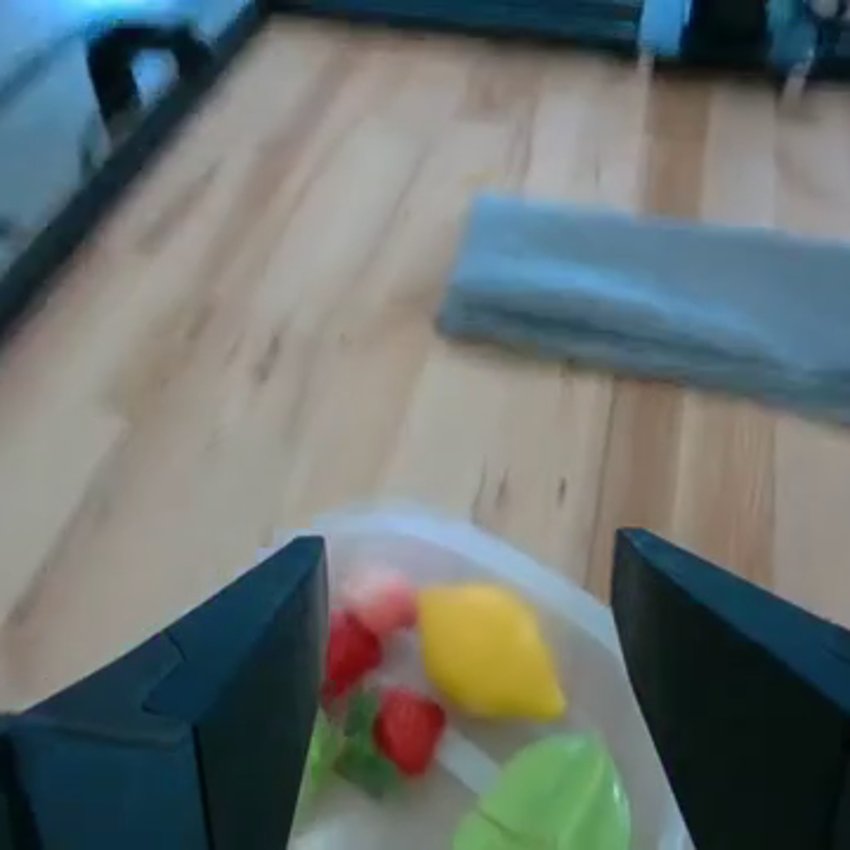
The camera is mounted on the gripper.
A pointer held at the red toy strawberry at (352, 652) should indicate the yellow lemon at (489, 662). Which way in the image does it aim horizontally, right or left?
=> right
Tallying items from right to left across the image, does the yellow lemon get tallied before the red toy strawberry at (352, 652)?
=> yes
